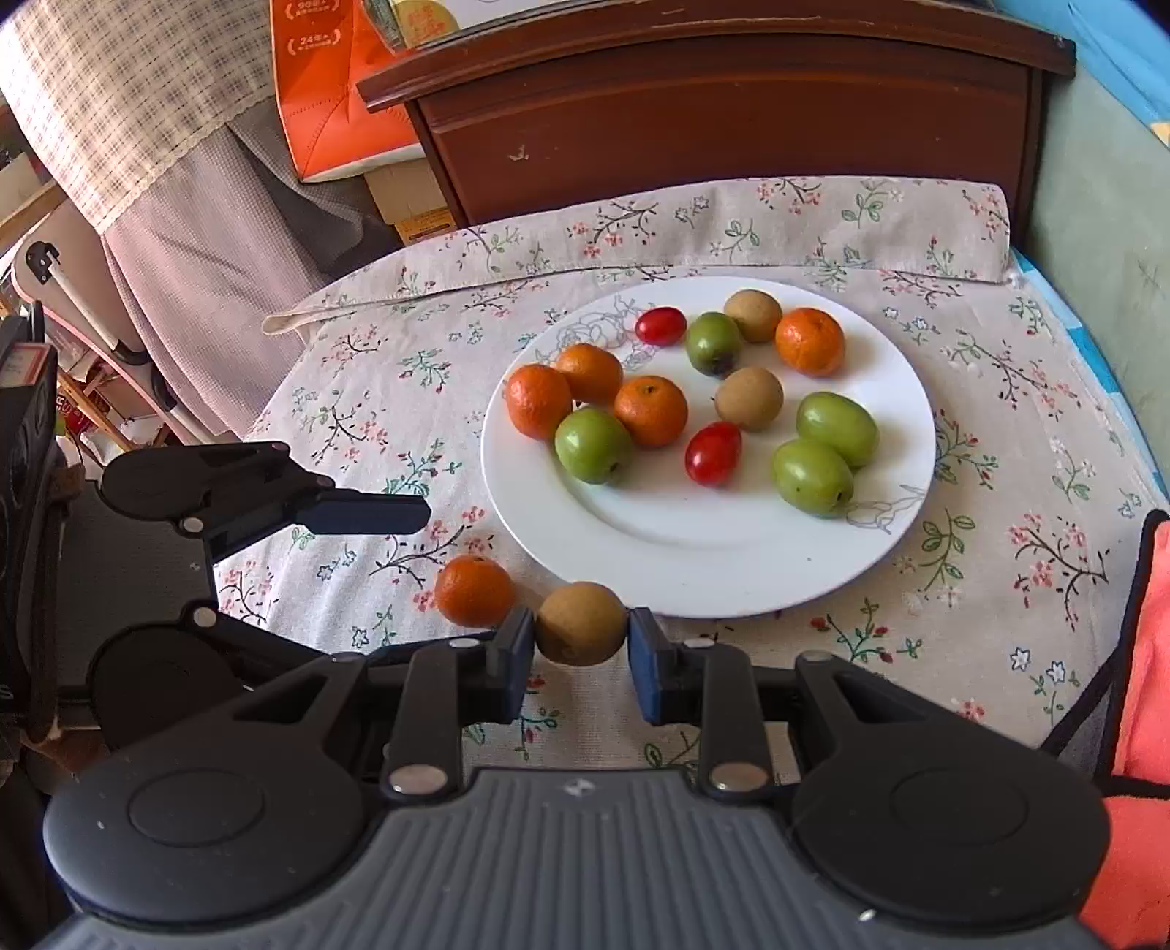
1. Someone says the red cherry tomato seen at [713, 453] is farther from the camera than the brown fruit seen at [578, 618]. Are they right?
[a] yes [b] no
a
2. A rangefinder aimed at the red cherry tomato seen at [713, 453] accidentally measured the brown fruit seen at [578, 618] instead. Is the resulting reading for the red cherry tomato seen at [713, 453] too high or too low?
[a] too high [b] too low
b
